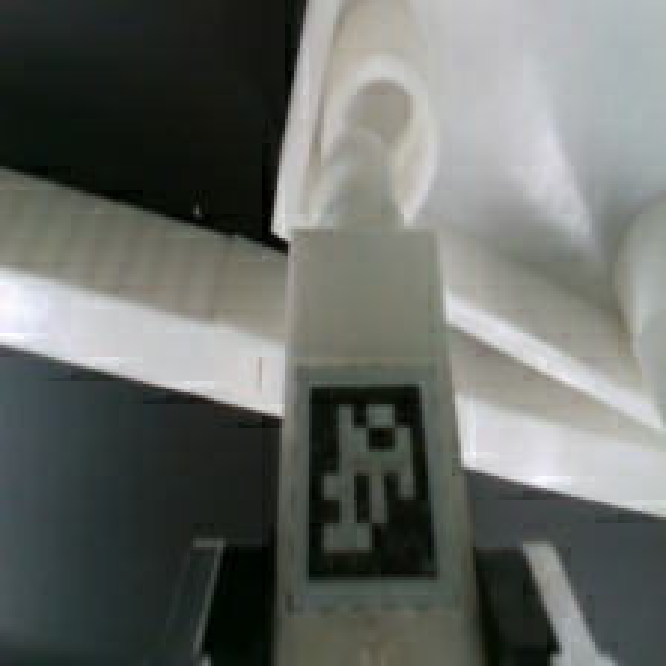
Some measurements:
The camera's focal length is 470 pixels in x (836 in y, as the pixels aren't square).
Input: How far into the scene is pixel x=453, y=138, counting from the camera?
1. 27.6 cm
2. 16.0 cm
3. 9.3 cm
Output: 2
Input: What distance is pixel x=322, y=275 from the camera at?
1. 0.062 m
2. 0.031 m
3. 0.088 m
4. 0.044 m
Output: 3
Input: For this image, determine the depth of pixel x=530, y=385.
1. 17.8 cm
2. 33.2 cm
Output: 1
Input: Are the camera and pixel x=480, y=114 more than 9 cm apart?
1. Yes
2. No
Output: 1
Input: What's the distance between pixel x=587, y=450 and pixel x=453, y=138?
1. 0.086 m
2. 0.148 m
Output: 1
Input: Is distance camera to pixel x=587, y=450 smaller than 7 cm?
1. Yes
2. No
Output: 2
